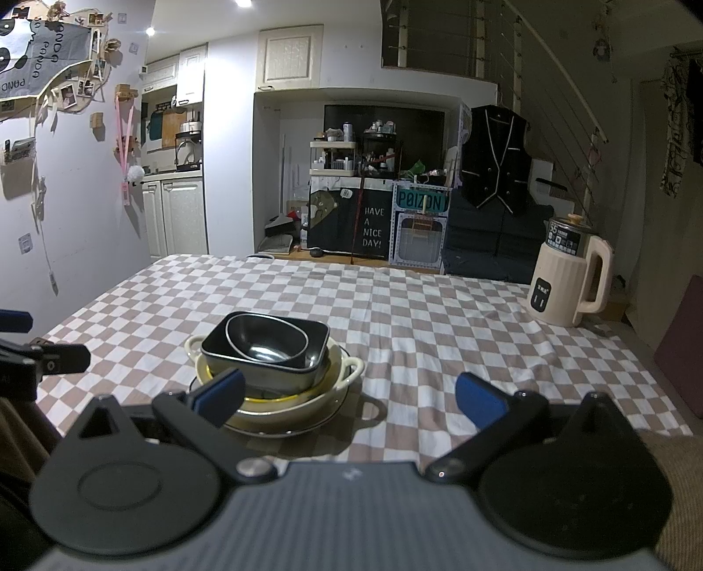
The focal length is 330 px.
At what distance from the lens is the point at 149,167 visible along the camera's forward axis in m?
2.673

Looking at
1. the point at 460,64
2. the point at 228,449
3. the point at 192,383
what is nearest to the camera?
the point at 228,449

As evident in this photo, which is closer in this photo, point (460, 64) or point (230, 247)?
point (460, 64)

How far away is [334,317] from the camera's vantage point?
608 mm

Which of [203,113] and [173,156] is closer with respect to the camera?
[203,113]

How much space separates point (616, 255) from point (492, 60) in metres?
2.011

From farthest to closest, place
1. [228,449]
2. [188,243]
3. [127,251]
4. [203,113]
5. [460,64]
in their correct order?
[188,243] → [203,113] → [460,64] → [127,251] → [228,449]

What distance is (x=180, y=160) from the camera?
2561 mm

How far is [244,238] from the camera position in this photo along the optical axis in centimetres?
241.6

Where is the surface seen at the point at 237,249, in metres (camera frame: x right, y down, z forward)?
(-0.898, -0.375, 2.467)

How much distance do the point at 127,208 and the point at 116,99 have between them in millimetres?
488

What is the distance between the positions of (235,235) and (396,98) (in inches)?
62.51

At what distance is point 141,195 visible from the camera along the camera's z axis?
1215 mm

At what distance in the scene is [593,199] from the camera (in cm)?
191.6

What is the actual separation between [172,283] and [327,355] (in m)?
0.546

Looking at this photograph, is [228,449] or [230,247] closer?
[228,449]

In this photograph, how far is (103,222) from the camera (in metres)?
1.000

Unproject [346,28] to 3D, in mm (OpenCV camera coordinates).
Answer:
(-30, -1783, 1631)

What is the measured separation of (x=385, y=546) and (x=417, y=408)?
15.17 inches

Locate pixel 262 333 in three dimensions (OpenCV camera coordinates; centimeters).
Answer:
(-11.1, 4.5, 40.0)

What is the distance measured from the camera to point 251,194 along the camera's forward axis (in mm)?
2254

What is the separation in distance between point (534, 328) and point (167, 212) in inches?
110.44

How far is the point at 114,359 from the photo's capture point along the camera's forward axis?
16.97 inches
